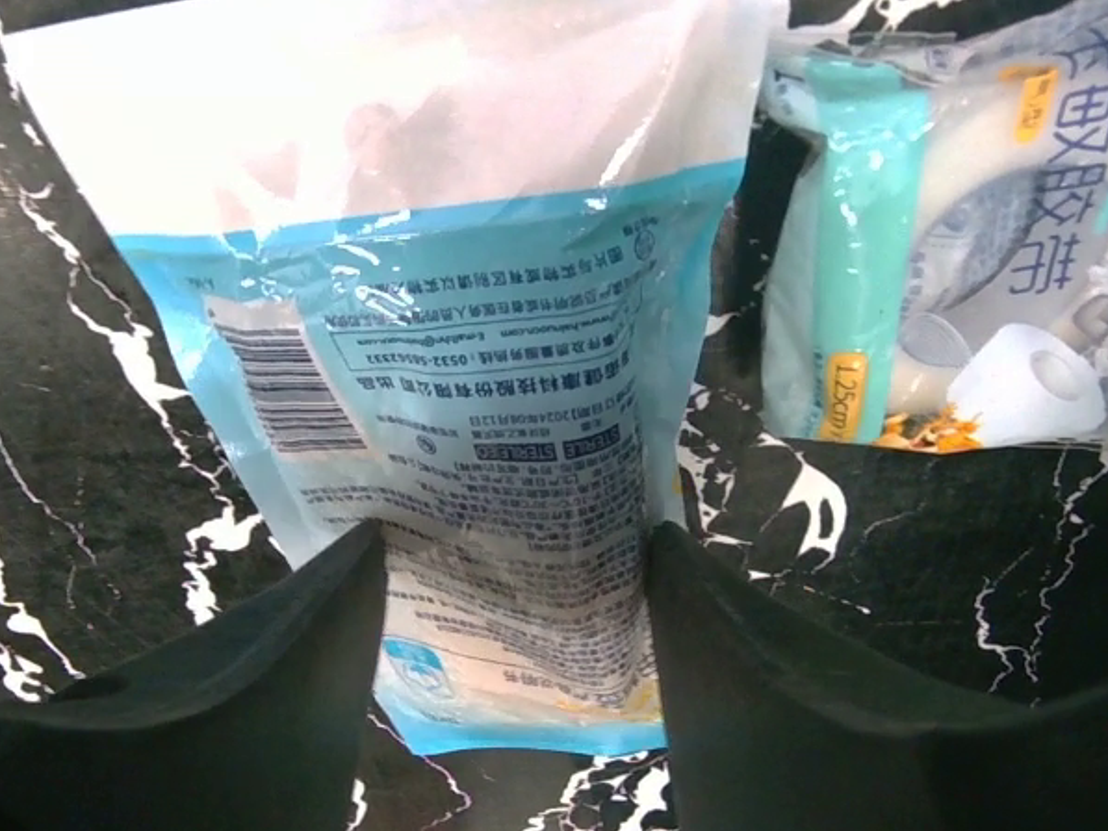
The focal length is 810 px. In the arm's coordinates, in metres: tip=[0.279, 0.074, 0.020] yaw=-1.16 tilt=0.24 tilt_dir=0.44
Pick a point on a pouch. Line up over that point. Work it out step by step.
Pouch: at (461, 312)
Going straight down, the gripper lands at: (482, 526)
Gap right in the picture ~ 0.000 m
Gap up in the picture ~ 0.056 m
Picture right, in the arm's axes = (cos(yaw), sin(yaw)) = (cos(-1.16), sin(-1.16)) = (0.399, -0.917)
Picture up, in the arm's axes = (-sin(yaw), cos(yaw)) = (0.917, 0.399)
Move = gap right * picture right + gap up * picture up = 0.000 * (0.399, -0.917) + 0.056 * (0.917, 0.399) = (0.051, 0.022) m
Target = tip + move = (0.279, 0.074) + (0.051, 0.022) = (0.330, 0.096) m
Distance to move = sqrt(0.051**2 + 0.022**2) = 0.056 m
Lined up before moving (within 0.02 m)? 0.056 >= 0.02, so no
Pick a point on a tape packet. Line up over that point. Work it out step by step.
Tape packet: at (1019, 256)
Going straight down, the gripper lands at: (482, 526)
Gap right in the picture ~ 0.073 m
Gap up in the picture ~ 0.059 m
Picture right, in the arm's axes = (cos(yaw), sin(yaw)) = (cos(-1.16), sin(-1.16)) = (0.399, -0.917)
Picture up, in the arm's axes = (-sin(yaw), cos(yaw)) = (0.917, 0.399)
Move = gap right * picture right + gap up * picture up = 0.073 * (0.399, -0.917) + 0.059 * (0.917, 0.399) = (0.083, -0.043) m
Target = tip + move = (0.279, 0.074) + (0.083, -0.043) = (0.362, 0.031) m
Distance to move = sqrt(0.083**2 + (-0.043)**2) = 0.093 m
Lined up before moving (within 0.02 m)? 0.093 >= 0.02, so no
